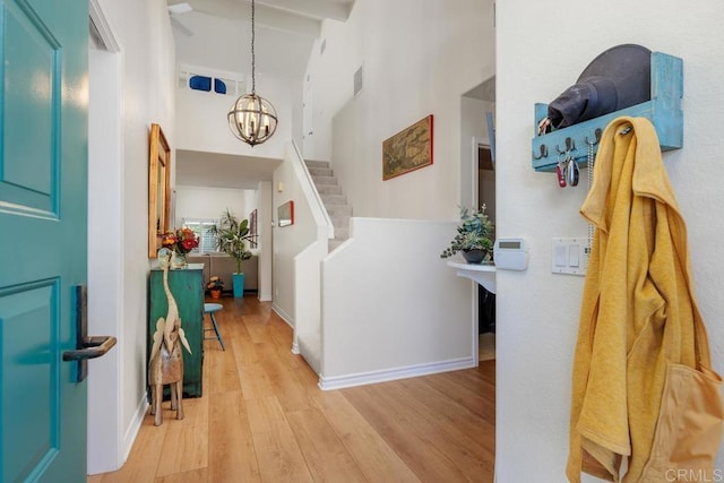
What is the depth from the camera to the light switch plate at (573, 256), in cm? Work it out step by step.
Edges: (551, 253), (589, 253)
Physical size across the line of sight ≈ 11.8 cm
Apparent size = 589 - 551 = 38 px
Focal length ≈ 370 px
Distance = focal length × physical size / apparent size = 370 × 11.8 / 38 = 114.9 cm
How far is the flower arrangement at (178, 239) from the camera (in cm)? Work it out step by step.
Edges: (161, 240), (199, 240)
Physical size across the line of sight ≈ 30.6 cm
Apparent size = 199 - 161 = 38 px
Distance = focal length × physical size / apparent size = 370 × 30.6 / 38 = 297.9 cm
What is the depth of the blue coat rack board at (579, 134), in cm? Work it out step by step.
Edges: (531, 140), (684, 112)
Physical size across the line of sight ≈ 36.5 cm
Apparent size = √((684 - 531)² + (140 - 112)²) = 156 px
Distance = focal length × physical size / apparent size = 370 × 36.5 / 156 = 86.6 cm
